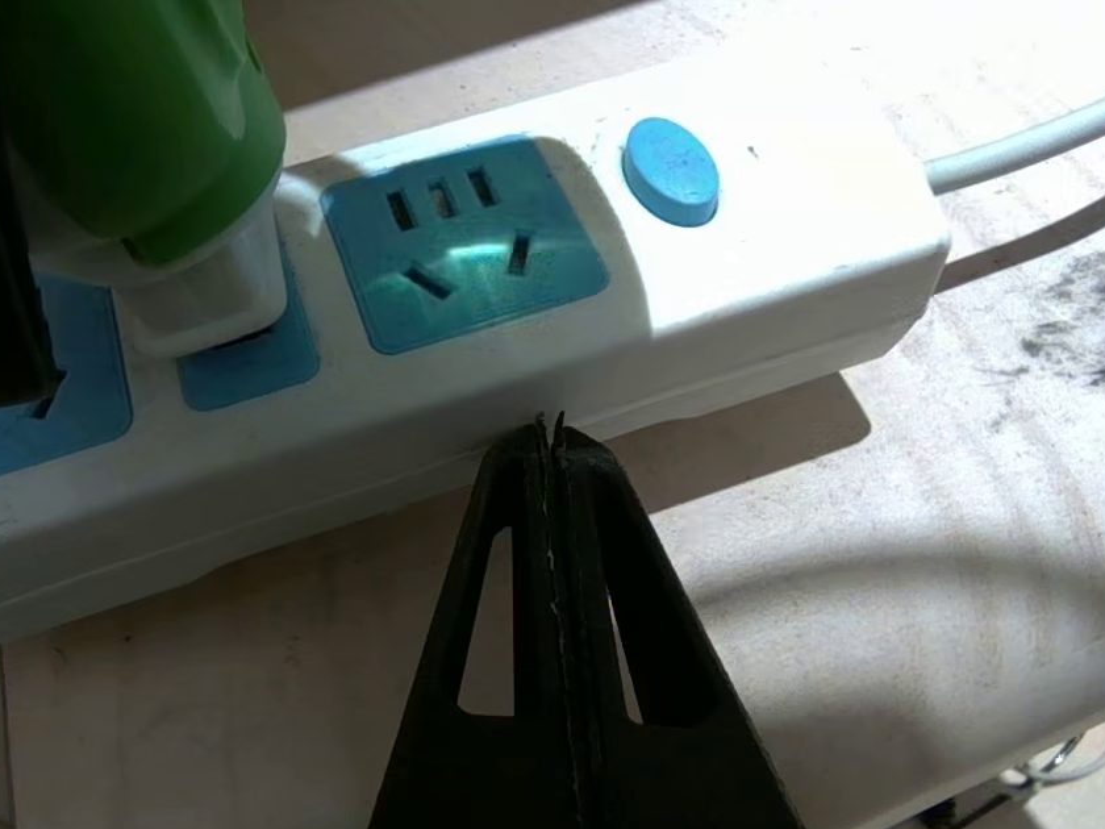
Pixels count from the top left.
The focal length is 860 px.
[request] How distant is the round blue button @ <666, 162> from the power strip @ <508, 300> (centimeters)?
[reply] 3.9 cm.
[request] open gripper how much for the round blue button (centimeters)?
[reply] 2.1 cm.
[request] the depth at the power strip (centimeters)?
[reply] 13.9 cm.
[request] So how far away from us is the round blue button in this picture (centimeters)?
[reply] 14.7 cm.
